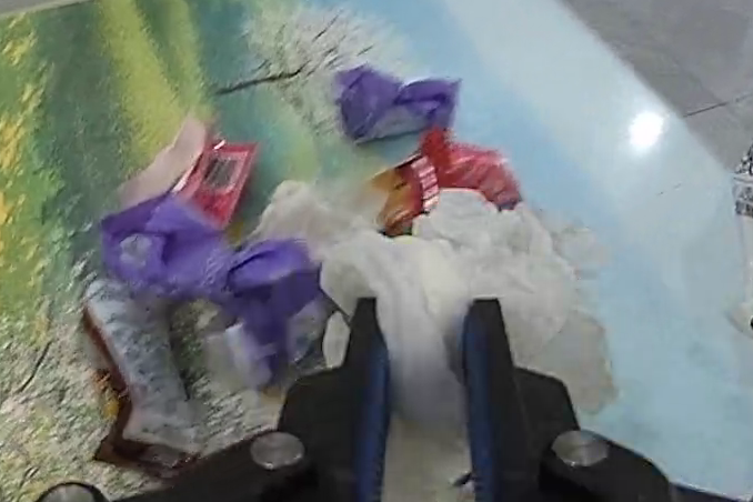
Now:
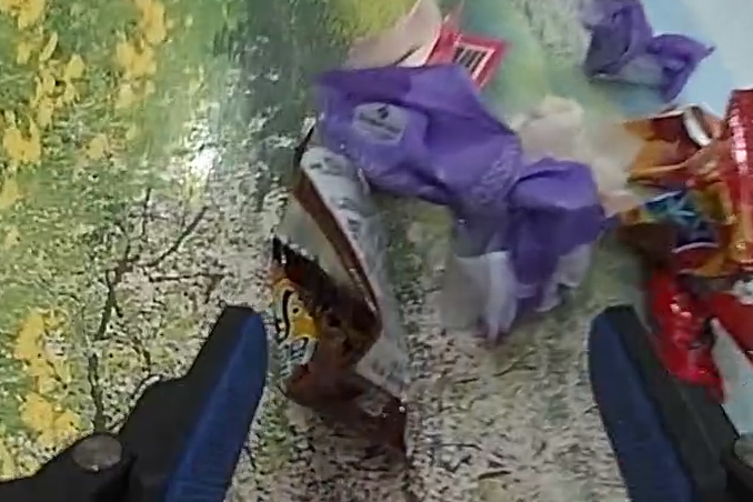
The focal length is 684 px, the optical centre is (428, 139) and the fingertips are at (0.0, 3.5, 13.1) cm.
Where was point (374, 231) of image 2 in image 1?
[146, 332]
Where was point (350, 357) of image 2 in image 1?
[119, 427]
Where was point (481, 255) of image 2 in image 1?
[222, 333]
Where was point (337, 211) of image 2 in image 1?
[103, 327]
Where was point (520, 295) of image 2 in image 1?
[265, 355]
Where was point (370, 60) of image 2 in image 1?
[141, 197]
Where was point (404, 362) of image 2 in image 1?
[185, 423]
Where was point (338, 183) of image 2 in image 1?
[109, 305]
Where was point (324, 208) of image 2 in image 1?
[95, 327]
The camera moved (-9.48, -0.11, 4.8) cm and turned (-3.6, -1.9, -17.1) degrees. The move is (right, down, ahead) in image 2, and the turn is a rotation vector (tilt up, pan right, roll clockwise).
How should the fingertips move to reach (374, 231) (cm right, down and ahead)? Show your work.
In image 1: (146, 332)
Lens distortion: too large to triangulate
Estimated depth ≈ 18.3 cm
Right of the camera = (x - centre x) × depth / focal length = (374 - 428) × 18.3 / 684 = -1.4 cm
Down from the camera = (y - centre y) × depth / focal length = (231 - 139) × 18.3 / 684 = 2.5 cm
From the fingertips = (right, down, depth) - fingertips = (-1.4, 2.5, 18.3) - (0.0, 3.5, 13.1) = (-1.4, -1.0, 5.2) cm
Between the fingers? no
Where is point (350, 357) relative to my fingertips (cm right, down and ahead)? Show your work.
In image 1: (119, 427)
Lens distortion: too large to triangulate
Estimated depth ≈ 14.6 cm
Right of the camera ≈ -1.7 cm
Down from the camera ≈ 4.8 cm
From the fingertips = (right, down, depth) - fingertips = (-1.7, 4.8, 14.6) - (0.0, 3.5, 13.1) = (-1.7, 1.3, 1.5) cm
Between the fingers? maybe
